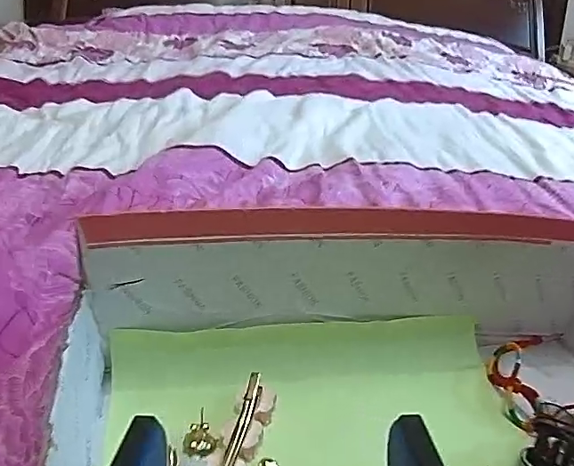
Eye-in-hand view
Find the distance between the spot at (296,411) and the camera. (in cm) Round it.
24
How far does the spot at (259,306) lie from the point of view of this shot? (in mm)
258
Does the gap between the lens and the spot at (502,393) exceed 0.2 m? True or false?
True
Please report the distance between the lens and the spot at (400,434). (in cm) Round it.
11
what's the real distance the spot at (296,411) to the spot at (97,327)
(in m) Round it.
0.10
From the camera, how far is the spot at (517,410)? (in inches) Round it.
10
